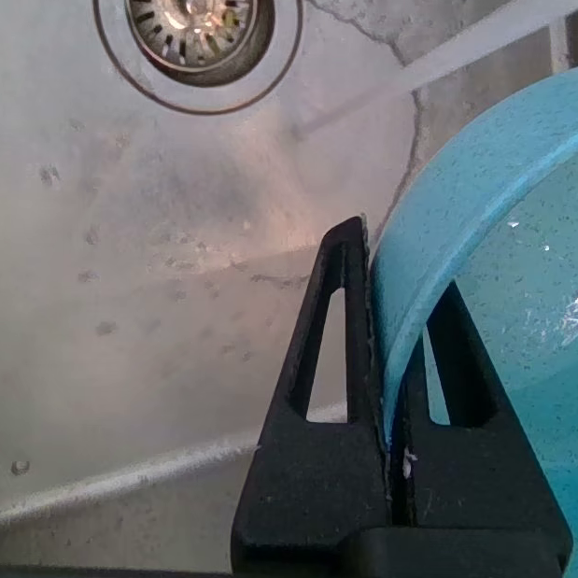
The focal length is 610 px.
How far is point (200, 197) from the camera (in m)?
0.385
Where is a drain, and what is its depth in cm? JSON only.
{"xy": [194, 3], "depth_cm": 36.2}
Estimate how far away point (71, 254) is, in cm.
36.5
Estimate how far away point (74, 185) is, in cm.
35.9
